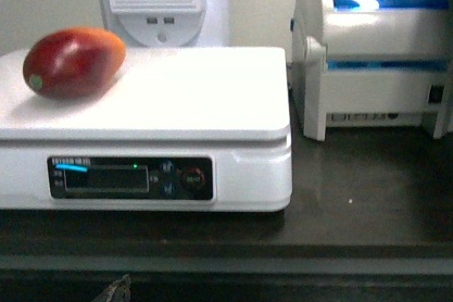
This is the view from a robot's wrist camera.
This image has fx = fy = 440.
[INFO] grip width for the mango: 88 millimeters.
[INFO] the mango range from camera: 360 millimeters.
